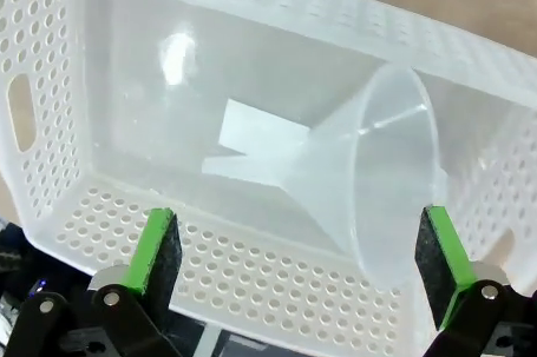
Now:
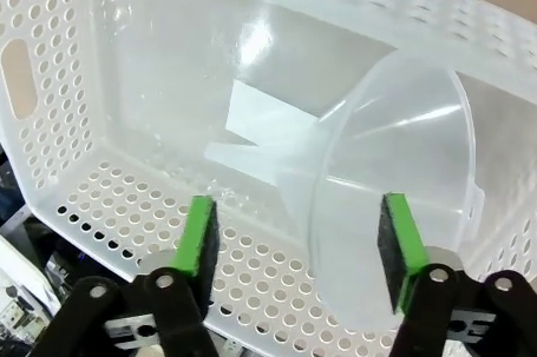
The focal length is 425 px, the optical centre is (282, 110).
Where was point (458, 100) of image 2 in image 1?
[422, 100]
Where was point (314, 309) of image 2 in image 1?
[310, 296]
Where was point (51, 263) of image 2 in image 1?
[1, 304]
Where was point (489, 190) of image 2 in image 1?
[449, 171]
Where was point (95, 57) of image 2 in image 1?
[83, 87]
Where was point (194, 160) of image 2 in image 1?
[184, 176]
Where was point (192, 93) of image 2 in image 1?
[186, 114]
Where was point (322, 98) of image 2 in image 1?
[308, 109]
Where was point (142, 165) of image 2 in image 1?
[130, 187]
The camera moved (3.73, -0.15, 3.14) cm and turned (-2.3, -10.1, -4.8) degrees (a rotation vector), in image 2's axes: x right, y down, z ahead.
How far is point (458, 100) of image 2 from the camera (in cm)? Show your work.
In image 1: (422, 100)
Lens distortion: too large to triangulate
Estimated depth ≈ 17.0 cm
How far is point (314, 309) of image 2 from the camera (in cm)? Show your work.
In image 1: (310, 296)
Lens distortion: too large to triangulate
Estimated depth ≈ 24.0 cm
